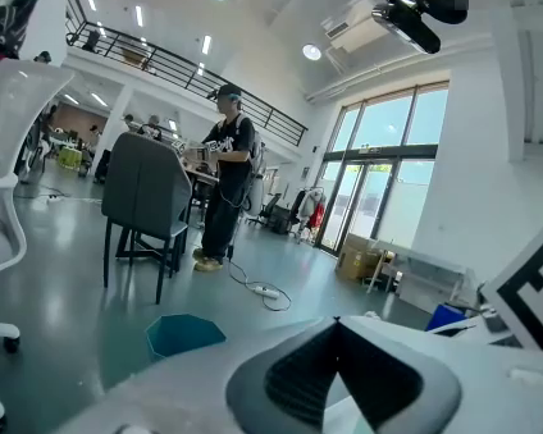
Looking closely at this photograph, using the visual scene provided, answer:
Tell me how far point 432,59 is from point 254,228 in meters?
5.482

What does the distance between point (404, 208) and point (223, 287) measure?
3.056m

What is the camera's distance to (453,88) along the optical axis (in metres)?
1.928

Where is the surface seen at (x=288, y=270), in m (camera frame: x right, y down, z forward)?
(0.190, 0.643, 2.265)

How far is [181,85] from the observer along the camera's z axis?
4639 mm

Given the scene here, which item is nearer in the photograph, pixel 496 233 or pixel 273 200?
pixel 496 233

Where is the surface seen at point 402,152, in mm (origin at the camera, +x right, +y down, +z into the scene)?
(2388, -1247, 2930)

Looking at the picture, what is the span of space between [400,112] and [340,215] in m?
2.722

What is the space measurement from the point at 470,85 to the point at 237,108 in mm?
3619

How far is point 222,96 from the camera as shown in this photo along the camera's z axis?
1.479 m

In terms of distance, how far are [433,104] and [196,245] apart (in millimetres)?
4607

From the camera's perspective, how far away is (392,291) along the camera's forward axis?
7.697ft

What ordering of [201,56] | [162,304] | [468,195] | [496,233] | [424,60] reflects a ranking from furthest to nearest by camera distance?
[201,56] > [424,60] > [468,195] > [496,233] > [162,304]

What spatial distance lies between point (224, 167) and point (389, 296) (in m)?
2.478

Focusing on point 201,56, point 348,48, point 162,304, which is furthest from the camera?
point 201,56

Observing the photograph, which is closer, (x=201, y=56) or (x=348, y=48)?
(x=348, y=48)

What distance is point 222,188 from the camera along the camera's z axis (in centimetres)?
166.8

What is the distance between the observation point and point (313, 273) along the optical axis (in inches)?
94.29

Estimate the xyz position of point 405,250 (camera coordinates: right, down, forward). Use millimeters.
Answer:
(1485, 391, 1800)

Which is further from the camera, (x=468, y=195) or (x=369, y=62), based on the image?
(x=369, y=62)

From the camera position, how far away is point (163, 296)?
1.071 m

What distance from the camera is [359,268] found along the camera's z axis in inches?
96.77

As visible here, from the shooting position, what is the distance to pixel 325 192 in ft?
15.401
